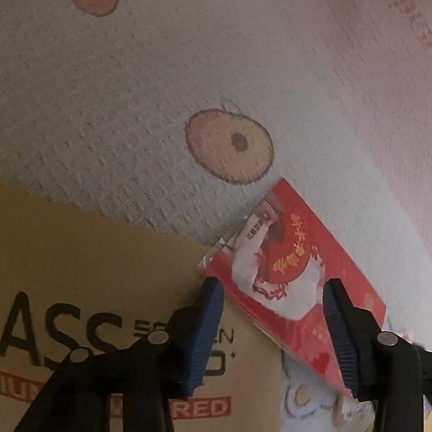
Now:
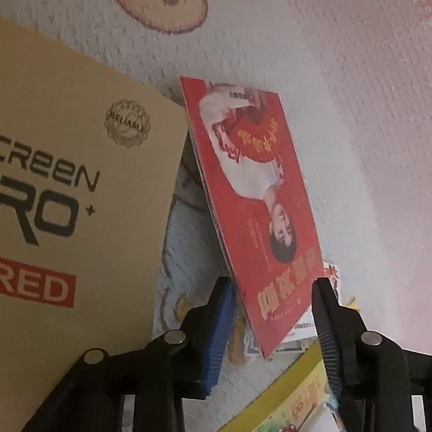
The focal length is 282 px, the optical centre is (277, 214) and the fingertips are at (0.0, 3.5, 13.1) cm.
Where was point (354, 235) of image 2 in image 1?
[420, 291]
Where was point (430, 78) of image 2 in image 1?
out of view
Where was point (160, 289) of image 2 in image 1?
[284, 386]
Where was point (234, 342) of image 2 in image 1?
[337, 412]
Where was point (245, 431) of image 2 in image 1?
out of view
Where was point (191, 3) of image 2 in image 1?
[258, 142]
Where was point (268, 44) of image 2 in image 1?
[327, 155]
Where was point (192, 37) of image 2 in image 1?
[268, 179]
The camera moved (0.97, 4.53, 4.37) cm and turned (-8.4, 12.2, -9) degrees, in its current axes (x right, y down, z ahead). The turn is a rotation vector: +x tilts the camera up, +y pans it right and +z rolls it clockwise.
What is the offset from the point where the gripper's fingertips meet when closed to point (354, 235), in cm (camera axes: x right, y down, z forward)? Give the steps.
In image 1: (420, 291)
Lens distortion: too large to triangulate
Depth by eye: about 27.0 cm
Right of the camera: about 7.6 cm
Down from the camera: about 2.1 cm
From the fingertips = (right, down, depth) - fingertips = (7.6, 2.1, 27.0) - (0.0, 3.5, 13.1) = (7.6, -1.4, 13.9) cm
Would closing now pinch that exact spot? no
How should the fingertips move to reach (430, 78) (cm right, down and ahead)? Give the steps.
In image 1: out of view, so can't triangulate
Depth by eye: about 21.1 cm
Right of the camera: about 14.3 cm
Down from the camera: about -12.6 cm
From the fingertips = (right, down, depth) - fingertips = (14.3, -12.6, 21.1) - (0.0, 3.5, 13.1) = (14.3, -16.1, 8.0) cm
Would closing now pinch that exact spot? no
